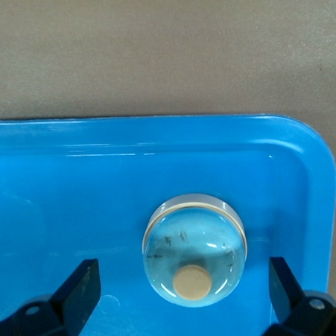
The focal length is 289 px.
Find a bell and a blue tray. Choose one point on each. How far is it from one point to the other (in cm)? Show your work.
Bell: pixel (195, 250), depth ≈ 14.8 cm
Blue tray: pixel (53, 195), depth ≈ 18.1 cm
Difference in the image plane ≈ 9.4 cm
Depth difference = 18.1 - 14.8 = 3.3 cm
Distance = √(difference in the image plane² + depth difference²) = √(9.4² + 3.3²) = 10.0 cm
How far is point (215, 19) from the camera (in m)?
0.156
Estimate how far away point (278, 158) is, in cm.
16.8
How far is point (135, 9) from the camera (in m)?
0.156
